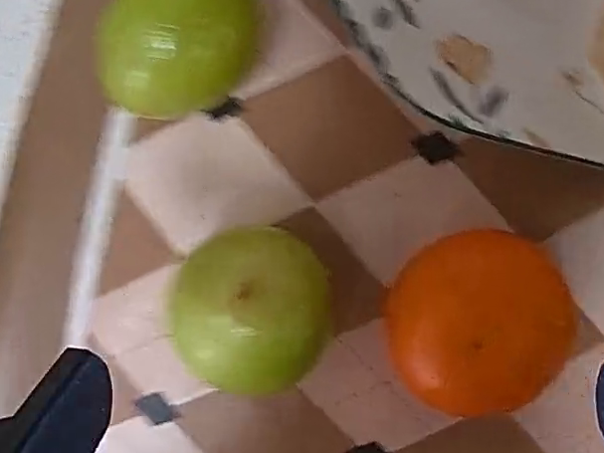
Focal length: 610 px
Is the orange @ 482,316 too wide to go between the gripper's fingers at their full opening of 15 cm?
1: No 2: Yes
1
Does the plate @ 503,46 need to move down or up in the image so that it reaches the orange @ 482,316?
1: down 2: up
1
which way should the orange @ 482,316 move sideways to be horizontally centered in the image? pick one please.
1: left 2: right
1
